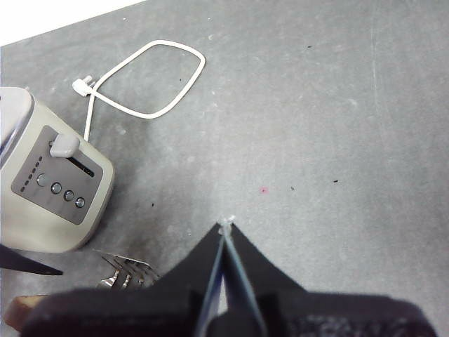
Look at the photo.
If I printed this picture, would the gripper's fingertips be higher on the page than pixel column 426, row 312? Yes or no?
Yes.
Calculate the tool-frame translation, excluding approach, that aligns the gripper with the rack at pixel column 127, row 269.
13.0 centimetres to the left and 19.5 centimetres down.
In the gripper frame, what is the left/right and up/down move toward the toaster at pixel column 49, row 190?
20.2 centimetres to the left and 8.1 centimetres down.
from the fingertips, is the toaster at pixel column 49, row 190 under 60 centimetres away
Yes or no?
Yes.
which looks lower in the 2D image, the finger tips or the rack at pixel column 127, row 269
The rack at pixel column 127, row 269.
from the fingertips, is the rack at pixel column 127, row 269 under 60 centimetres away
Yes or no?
Yes.
